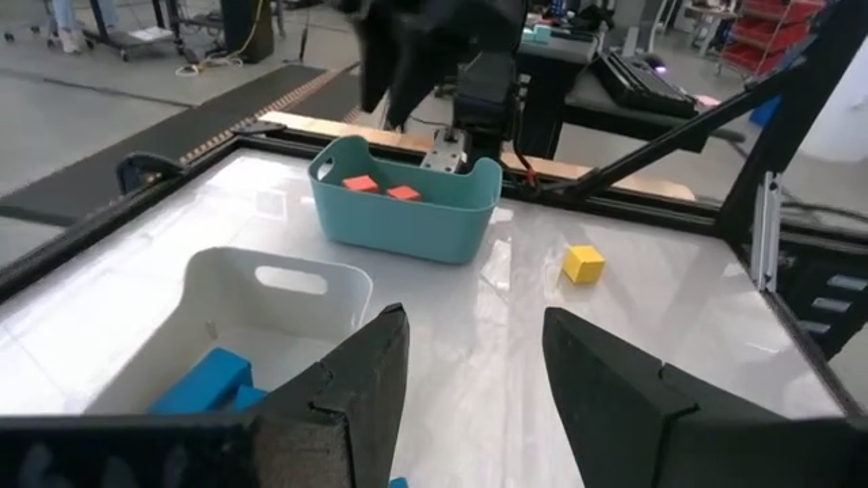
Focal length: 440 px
Can you tell me whether the gripper should move up or down in the image to get closer to the blue block at pixel (x=221, y=373)?
(A) up (B) down
=> (B) down
When the red block at pixel (x=360, y=183) is moved to the blue block at pixel (x=221, y=373), does it go right or left in the photo?
(A) right (B) left
=> (B) left
The blue block at pixel (x=221, y=373) is the goal; which way does the red block at pixel (x=360, y=183) move relative to the camera: farther or closer?
(A) closer (B) farther
=> (A) closer
Need to move the gripper toward the yellow block at pixel (x=583, y=259) — which way sideways should it go?
(A) left (B) right
=> (B) right
